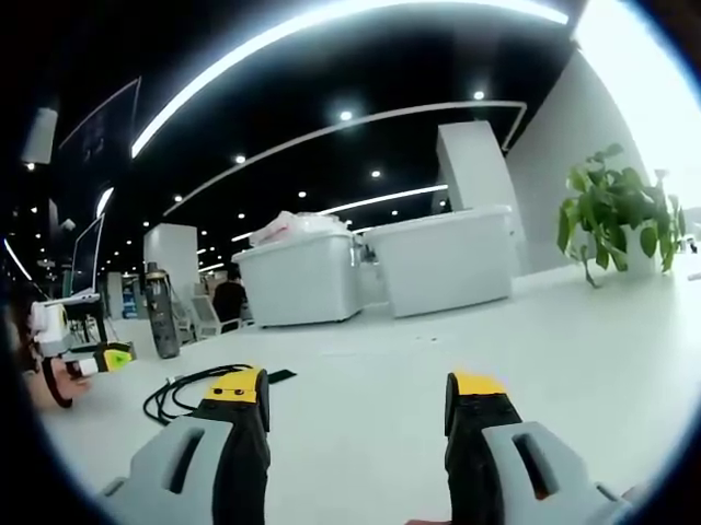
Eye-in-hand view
Depth reading at the dark flat strip near (279, 377), in feet? Answer in JSON. Answer: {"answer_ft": 1.0}
Is the point at (369, 140) more than 20 ft from where the picture was taken? Answer in JSON. Answer: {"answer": false}
I'm trying to figure out if the point at (517, 232) or the point at (391, 308) is closer to the camera. Which? Answer in JSON. Answer: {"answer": "point at (391, 308)"}
Estimate the camera's range to the point at (302, 102). Use feet. Answer in JSON. Answer: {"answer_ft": 7.1}
